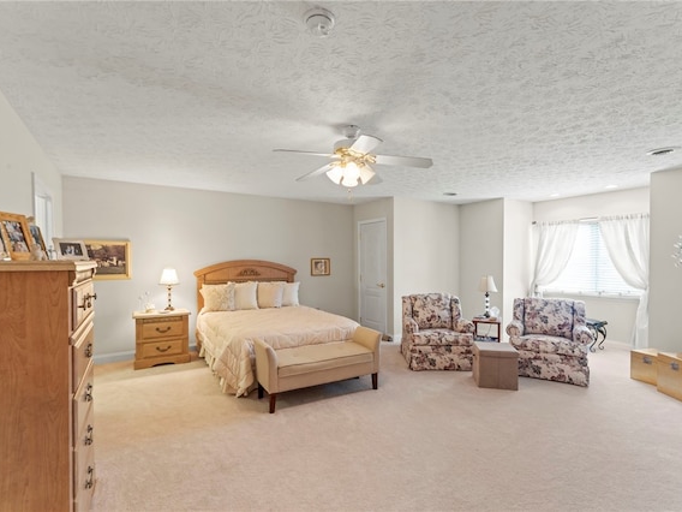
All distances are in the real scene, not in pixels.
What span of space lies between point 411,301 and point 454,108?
3.13 m

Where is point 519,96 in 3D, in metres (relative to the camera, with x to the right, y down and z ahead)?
(1.23, -1.09, 2.39)

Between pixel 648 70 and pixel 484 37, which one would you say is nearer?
pixel 484 37

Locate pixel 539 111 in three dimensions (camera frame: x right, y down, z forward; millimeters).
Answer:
(1504, -1095, 2628)

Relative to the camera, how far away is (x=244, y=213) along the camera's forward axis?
5940 mm

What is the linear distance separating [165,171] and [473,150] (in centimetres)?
369

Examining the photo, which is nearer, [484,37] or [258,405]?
[484,37]

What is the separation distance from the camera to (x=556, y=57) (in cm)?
191

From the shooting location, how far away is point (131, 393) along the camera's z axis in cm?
380

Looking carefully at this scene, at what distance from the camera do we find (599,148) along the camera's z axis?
3.51 meters

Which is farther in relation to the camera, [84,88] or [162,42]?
[84,88]

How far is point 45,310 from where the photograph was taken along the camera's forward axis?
1.39 m

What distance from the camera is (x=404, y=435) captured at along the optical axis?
292 cm

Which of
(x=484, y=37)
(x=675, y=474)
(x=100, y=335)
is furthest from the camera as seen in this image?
(x=100, y=335)

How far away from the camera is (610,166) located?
4.17m

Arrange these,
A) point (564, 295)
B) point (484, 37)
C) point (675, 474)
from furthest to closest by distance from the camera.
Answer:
1. point (564, 295)
2. point (675, 474)
3. point (484, 37)

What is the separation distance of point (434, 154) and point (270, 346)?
2.68 m

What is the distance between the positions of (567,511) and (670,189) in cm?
411

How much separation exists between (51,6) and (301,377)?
3198 millimetres

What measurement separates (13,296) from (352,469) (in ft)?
7.33

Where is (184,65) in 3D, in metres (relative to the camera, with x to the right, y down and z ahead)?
(-0.90, -1.09, 1.96)

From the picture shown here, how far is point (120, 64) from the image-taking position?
6.37 feet

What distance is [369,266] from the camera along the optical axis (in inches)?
268
